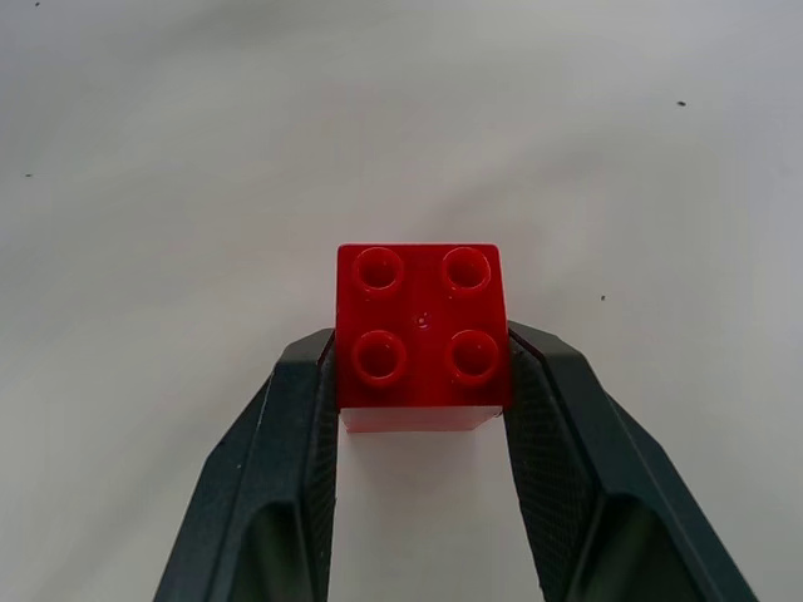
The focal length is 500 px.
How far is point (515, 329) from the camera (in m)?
0.091
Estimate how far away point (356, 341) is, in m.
0.086
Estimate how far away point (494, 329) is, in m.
0.088
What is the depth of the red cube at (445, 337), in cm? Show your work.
Physical span ≈ 3.0 cm
Opposite edges: (335, 337), (507, 337)
Span in pixels = 507 - 335 = 172 px
Distance from the camera = focal length × physical span / span in pixels = 500 × 3.0 / 172 = 8.7 cm
